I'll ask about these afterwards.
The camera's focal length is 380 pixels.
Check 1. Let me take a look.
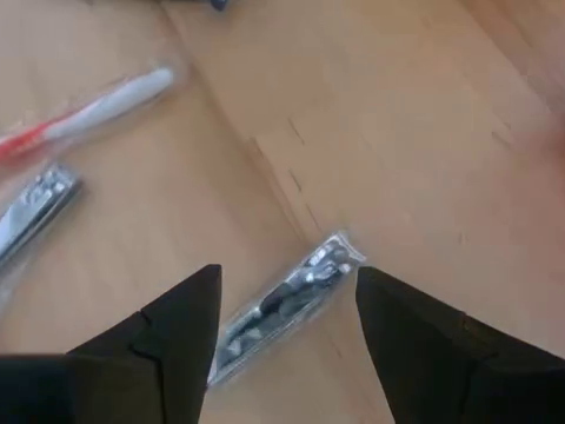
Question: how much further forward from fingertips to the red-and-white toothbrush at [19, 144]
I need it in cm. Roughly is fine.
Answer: 7 centimetres

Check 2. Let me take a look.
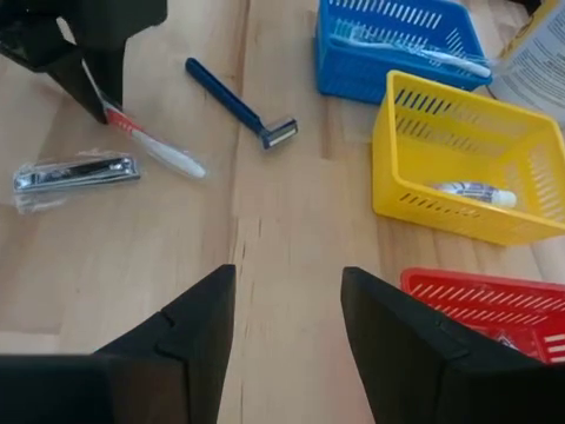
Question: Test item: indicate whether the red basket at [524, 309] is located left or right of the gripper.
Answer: right

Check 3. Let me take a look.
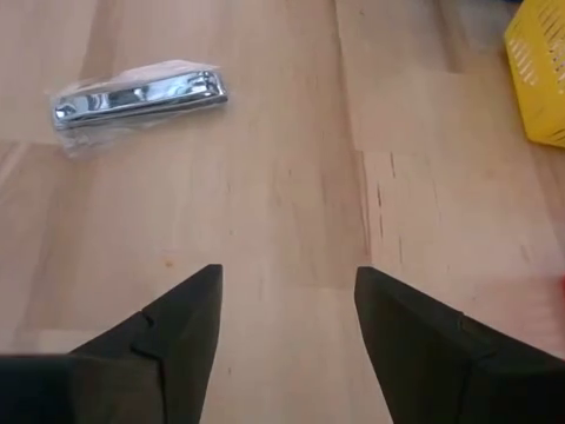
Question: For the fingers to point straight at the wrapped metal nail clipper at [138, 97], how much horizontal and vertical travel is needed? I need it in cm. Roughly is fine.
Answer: left 7 centimetres / up 4 centimetres

